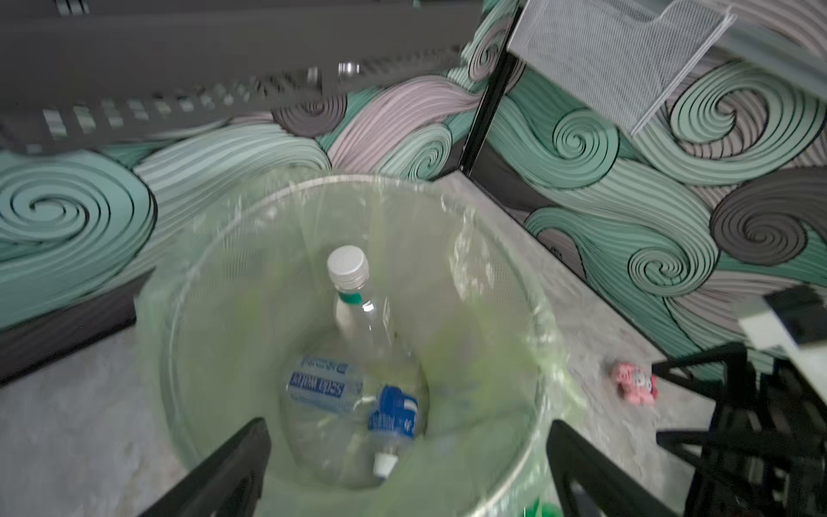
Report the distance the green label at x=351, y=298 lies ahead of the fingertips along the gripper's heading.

0.187 m in the pointing direction.

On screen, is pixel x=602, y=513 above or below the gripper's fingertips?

Pixel x=602, y=513 appears below the gripper's fingertips in the 2D image.

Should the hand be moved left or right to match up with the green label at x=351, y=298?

Left, I think.

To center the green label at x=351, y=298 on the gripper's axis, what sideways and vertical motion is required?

It's 0.053 m left and 0.071 m down in the gripper's frame.

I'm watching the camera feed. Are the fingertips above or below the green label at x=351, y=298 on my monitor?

In the shot, the fingertips are below the green label at x=351, y=298.

